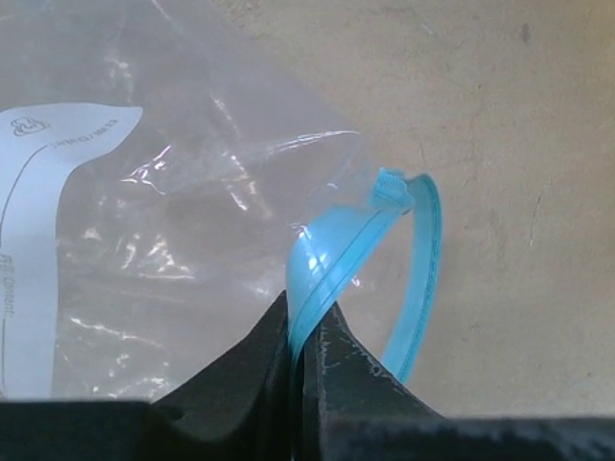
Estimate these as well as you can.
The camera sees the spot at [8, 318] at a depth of 31.4 cm.
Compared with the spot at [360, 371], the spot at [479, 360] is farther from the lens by 20.8 cm.
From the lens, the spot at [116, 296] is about 31.1 cm away.
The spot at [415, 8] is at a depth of 30.8 cm.
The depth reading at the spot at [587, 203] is 29.8 cm.
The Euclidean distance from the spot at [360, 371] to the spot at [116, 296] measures 24.5 cm.
